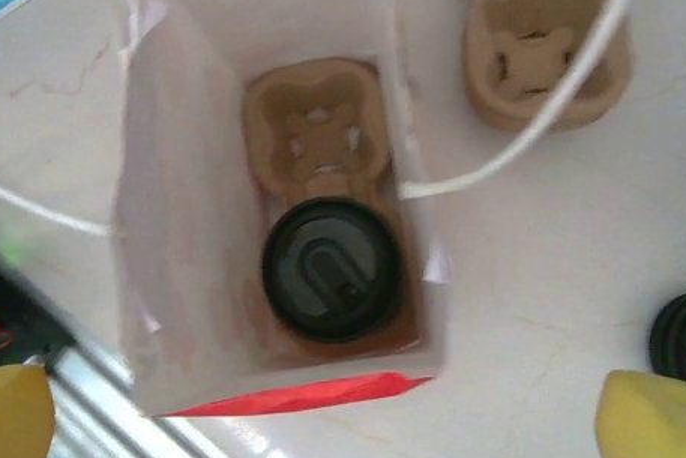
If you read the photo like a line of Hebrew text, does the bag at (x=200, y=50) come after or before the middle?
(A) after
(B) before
A
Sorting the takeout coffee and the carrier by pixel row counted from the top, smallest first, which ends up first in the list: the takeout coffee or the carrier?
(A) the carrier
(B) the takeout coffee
A
